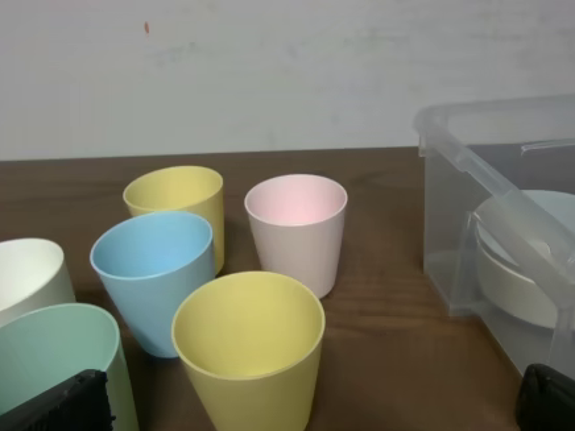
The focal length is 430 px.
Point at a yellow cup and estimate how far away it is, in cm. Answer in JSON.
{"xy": [251, 318], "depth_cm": 25.3}
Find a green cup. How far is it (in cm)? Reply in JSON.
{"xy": [60, 342], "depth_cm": 23.3}
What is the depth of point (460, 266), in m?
0.307
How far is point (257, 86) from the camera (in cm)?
54.4
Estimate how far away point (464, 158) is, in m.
0.265
